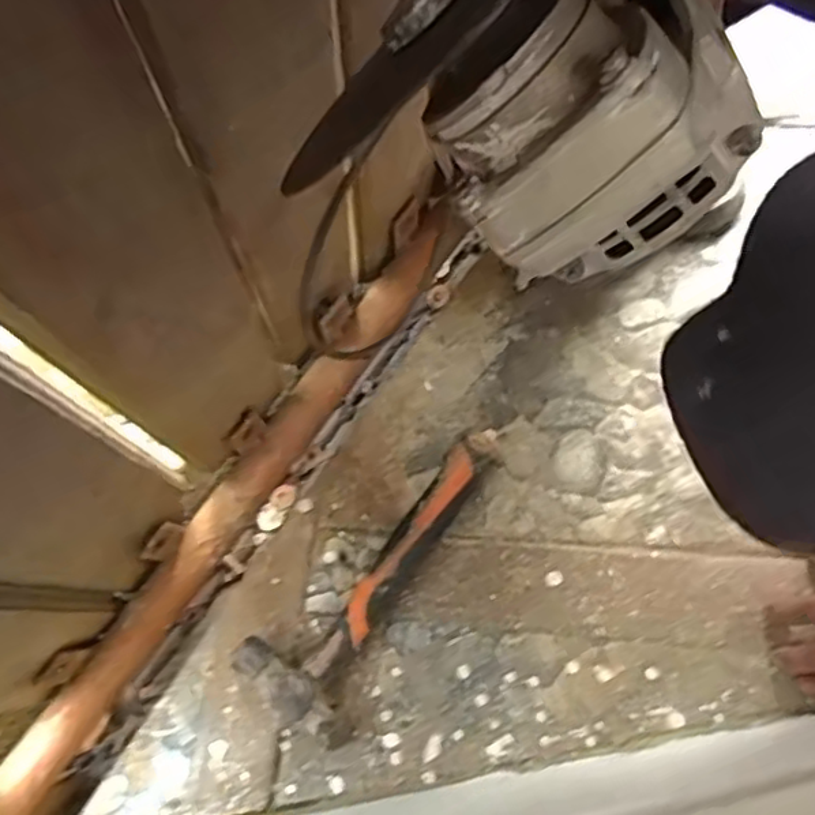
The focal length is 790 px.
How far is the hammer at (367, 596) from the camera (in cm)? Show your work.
Edge pixels: (493, 431), (326, 746)
Physical size across the view ~ 28.8 cm
Size in the image = sqrt((493 - 326)**2 + (746 - 431)**2) = 357 px
Depth = focal length * physical size / size in the image = 790 * 28.8 / 357 = 63.7 cm
